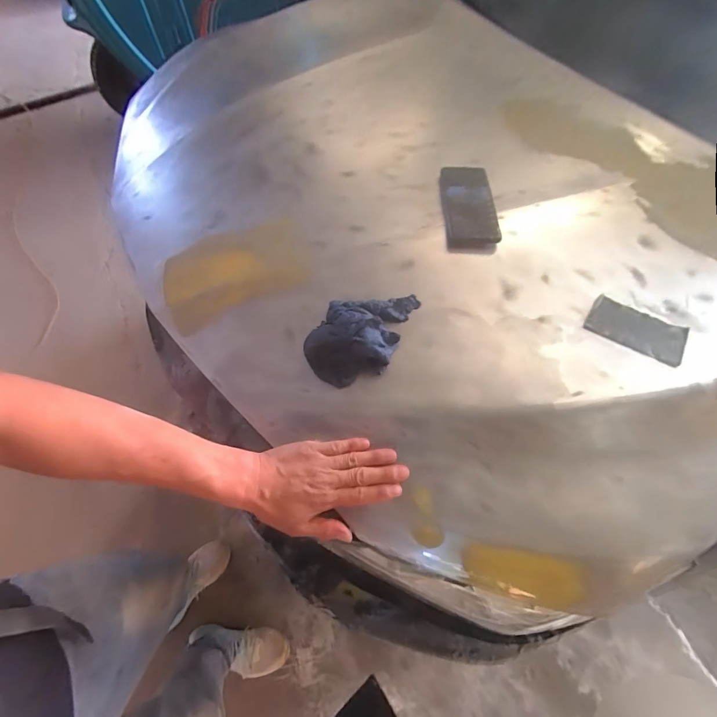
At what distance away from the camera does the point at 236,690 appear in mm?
1113

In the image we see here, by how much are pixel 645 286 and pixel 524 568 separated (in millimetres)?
432

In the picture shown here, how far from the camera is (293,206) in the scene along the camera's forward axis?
23.35 inches

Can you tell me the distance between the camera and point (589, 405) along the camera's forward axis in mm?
444

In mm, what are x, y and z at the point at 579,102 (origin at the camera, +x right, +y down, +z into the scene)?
(482, -556, 797)

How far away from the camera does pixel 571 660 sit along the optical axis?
111.1 cm

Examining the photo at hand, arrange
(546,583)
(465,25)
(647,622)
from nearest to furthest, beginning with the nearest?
1. (546,583)
2. (465,25)
3. (647,622)

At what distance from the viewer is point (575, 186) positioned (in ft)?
2.082

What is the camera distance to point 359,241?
566 mm

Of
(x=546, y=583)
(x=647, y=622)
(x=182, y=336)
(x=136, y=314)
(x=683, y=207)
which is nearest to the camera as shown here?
(x=546, y=583)

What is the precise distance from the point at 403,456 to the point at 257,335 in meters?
0.265

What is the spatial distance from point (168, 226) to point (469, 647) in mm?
909

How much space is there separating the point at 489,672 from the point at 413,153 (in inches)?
57.91

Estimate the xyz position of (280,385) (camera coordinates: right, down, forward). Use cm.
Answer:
(-10.5, 3.6, 49.3)

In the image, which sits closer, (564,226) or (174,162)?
(564,226)

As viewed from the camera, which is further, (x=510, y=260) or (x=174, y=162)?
(x=174, y=162)

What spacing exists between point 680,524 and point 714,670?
1.353 metres

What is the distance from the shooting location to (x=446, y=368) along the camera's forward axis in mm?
486

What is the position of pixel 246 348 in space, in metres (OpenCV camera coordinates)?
(-0.161, -0.014, 0.528)

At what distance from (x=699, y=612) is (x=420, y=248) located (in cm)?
164.8

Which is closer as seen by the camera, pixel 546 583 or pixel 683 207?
pixel 546 583

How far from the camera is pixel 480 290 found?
523mm

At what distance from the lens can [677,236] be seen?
0.595 meters
